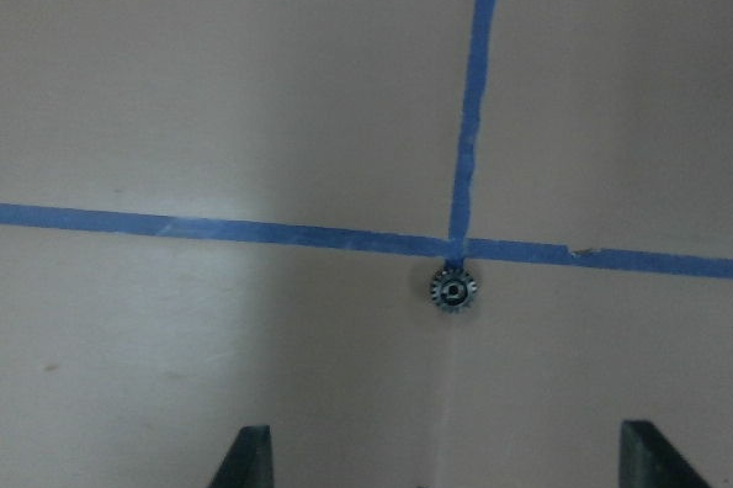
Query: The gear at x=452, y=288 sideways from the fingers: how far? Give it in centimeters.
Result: Right: 1.3 cm
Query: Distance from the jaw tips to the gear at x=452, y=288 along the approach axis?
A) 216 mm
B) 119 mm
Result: B
